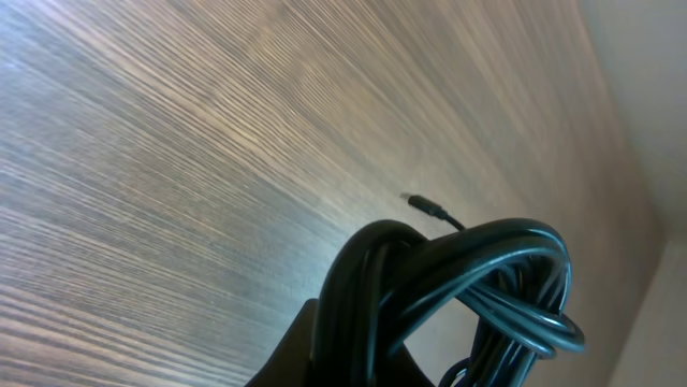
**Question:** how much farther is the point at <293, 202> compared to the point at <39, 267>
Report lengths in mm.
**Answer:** 74 millimeters

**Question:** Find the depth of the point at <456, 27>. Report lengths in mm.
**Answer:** 314 millimeters

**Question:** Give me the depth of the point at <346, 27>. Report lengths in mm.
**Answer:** 254 millimeters

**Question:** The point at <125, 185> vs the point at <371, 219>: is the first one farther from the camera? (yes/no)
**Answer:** no

